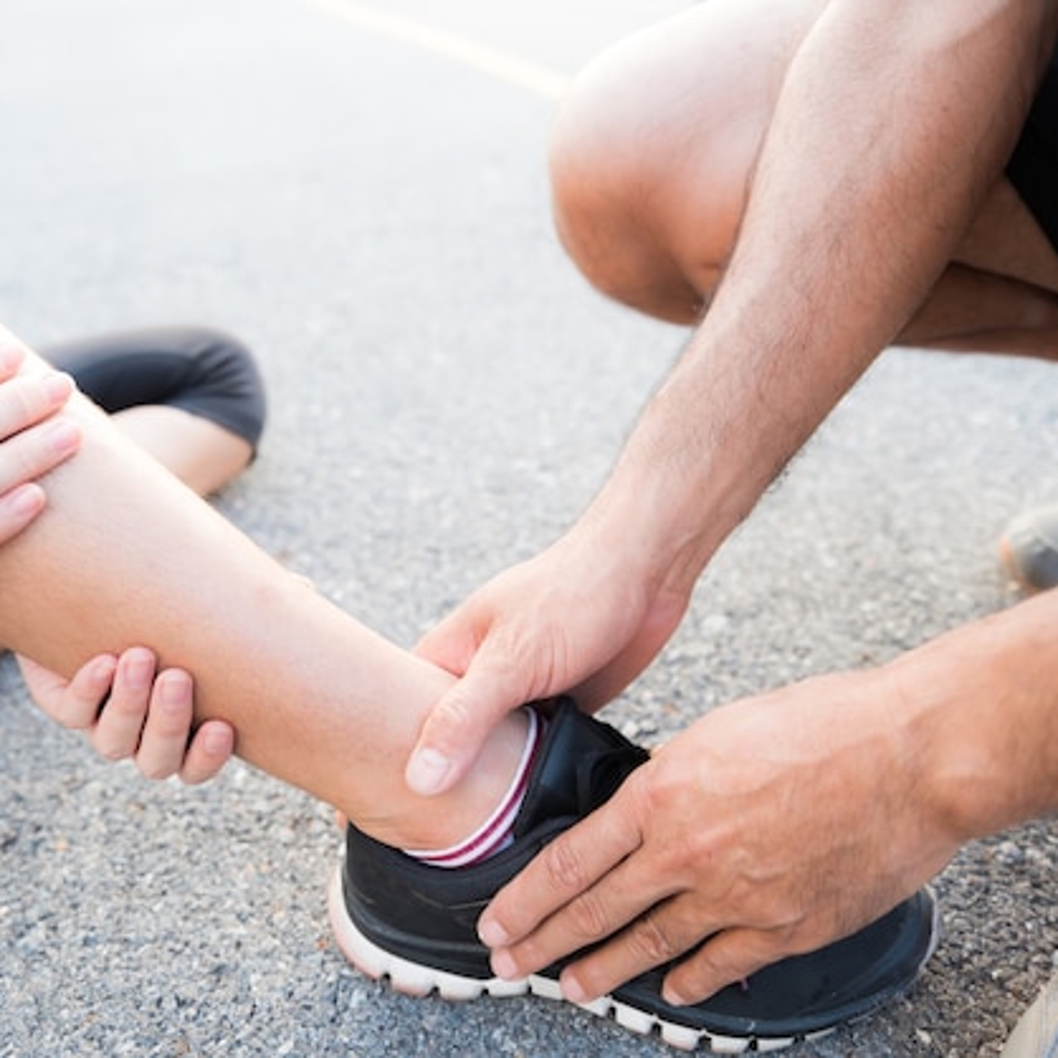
<question>How long is the sneaker's rubber sole @ column 545, row 990, as best you can tell?</question>
<answer>9.8 inches</answer>
